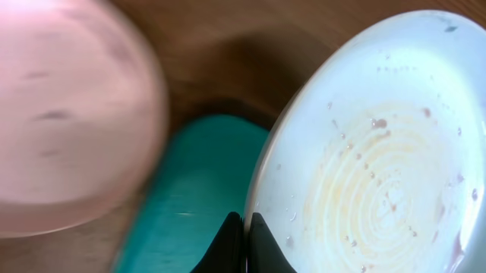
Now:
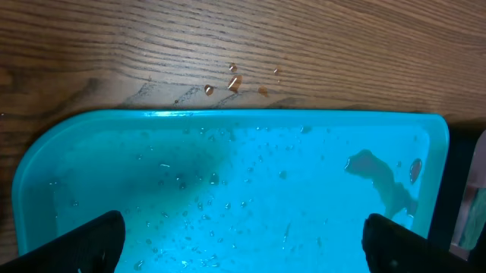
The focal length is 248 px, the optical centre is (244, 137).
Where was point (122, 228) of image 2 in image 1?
on the gripper
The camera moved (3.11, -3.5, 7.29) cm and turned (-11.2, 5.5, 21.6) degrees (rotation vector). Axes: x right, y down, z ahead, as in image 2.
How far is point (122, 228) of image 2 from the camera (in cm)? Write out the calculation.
Match in image 1: it moves with the camera, so can't triangulate
Estimated depth: about 9.4 cm
